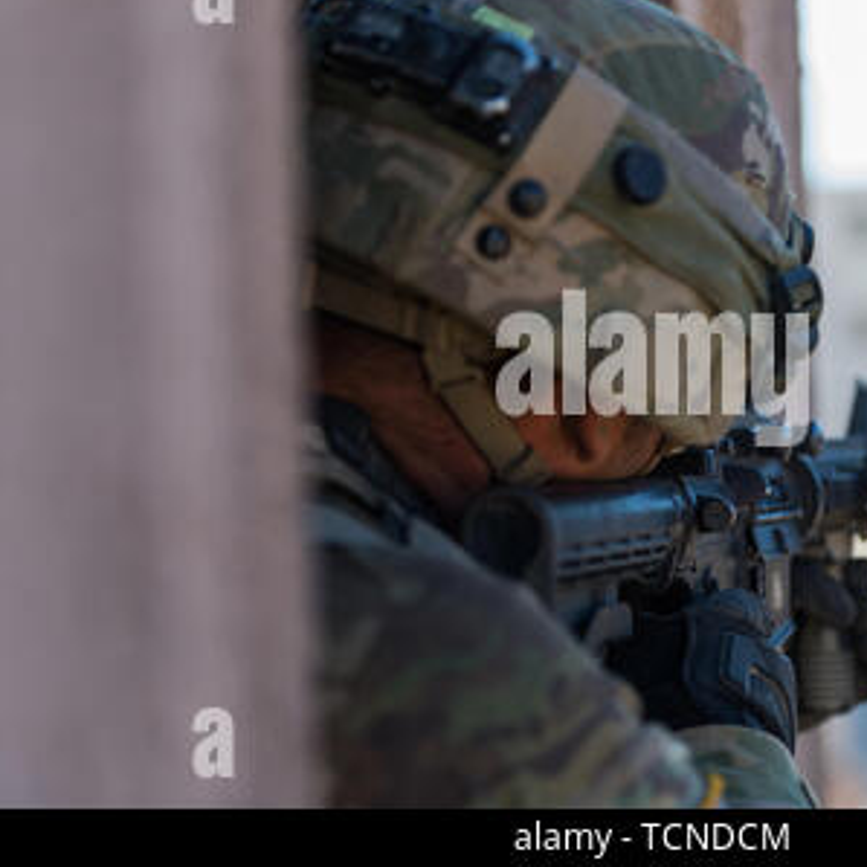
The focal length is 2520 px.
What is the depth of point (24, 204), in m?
0.97
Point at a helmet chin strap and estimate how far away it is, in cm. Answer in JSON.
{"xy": [436, 366], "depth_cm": 134.2}
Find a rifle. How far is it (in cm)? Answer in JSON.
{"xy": [726, 526], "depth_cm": 154.0}
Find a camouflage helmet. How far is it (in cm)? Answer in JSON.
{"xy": [537, 172], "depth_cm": 131.5}
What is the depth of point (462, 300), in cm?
132.1
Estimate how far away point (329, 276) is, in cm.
134.3
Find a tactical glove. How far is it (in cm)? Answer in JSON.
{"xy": [711, 665], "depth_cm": 135.2}
